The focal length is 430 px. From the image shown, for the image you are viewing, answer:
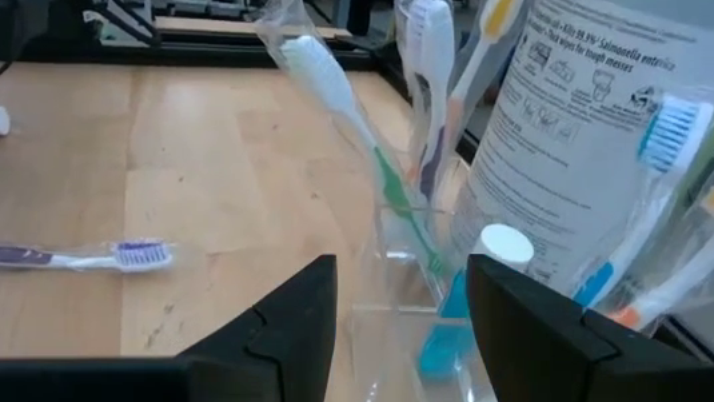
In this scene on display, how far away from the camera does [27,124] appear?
1.143ft

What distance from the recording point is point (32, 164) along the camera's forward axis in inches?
12.23

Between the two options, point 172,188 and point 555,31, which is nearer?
point 555,31

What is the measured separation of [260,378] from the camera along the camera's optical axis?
5.1cm

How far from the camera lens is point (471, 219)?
0.25 m

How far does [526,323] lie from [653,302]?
0.08m

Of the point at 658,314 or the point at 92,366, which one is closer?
the point at 92,366

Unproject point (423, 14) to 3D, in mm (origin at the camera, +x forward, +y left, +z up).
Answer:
(144, -23, 63)

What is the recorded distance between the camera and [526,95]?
207mm

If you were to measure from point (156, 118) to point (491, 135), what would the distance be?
0.995 feet

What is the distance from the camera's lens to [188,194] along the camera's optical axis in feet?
1.03

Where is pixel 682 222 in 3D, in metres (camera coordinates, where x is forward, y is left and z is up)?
(0.139, -0.106, -0.007)

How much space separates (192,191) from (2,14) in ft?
0.49

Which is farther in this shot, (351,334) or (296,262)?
(296,262)

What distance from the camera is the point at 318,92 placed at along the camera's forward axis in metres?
0.15

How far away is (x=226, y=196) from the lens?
0.32 metres

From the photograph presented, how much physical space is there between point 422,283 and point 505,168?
0.10 metres

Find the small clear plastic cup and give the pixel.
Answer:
(418,290)
